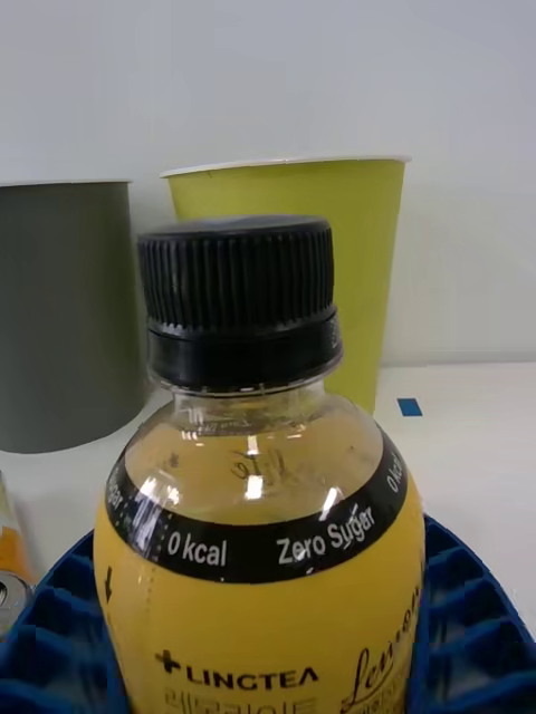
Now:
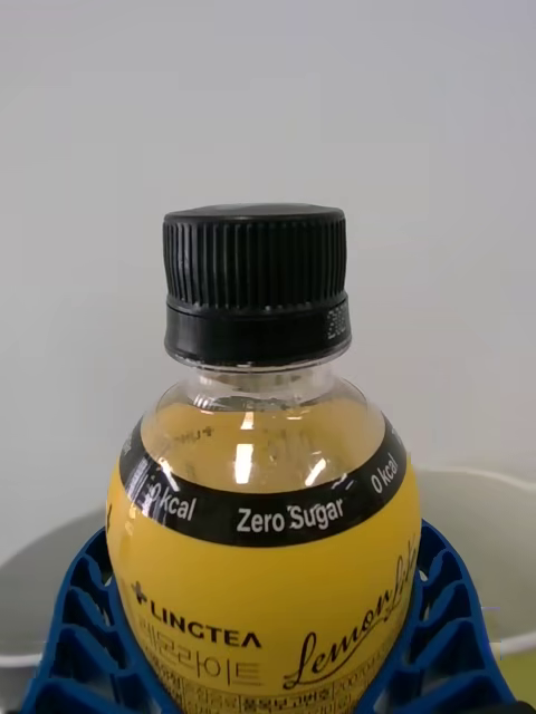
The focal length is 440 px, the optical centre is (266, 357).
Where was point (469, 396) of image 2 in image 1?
[346, 87]
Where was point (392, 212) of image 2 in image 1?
out of view
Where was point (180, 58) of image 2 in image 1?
out of view
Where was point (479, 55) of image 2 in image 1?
out of view
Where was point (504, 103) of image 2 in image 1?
out of view
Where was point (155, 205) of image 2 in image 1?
out of view
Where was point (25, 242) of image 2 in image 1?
out of view
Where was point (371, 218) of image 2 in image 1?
out of view
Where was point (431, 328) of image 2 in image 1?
[322, 13]
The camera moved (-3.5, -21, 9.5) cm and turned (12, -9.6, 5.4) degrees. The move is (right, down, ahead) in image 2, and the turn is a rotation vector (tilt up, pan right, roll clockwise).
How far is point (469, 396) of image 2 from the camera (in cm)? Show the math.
Same point in image 1: (346, 87)
Lens distortion: small
With the camera's turn undone = (346, 87) rotated by (-12, 9.6, -5.4) degrees = (393, 184)
Shift in y = 184 - 396 = -212 px
Pixels from centre = 184 - 357 = -173 px
Depth = (focal length * move down - pixels from centre * move ahead) / shift = (440 * (-21) - (-173) * 9.5) / (-212) = (-9240 - (-1643.5)) / (-212) = -7596.5 / (-212) = 35.8 cm
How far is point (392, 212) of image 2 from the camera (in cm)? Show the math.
Same point in image 1: out of view, so can't triangulate
Estimated depth: about 34.4 cm
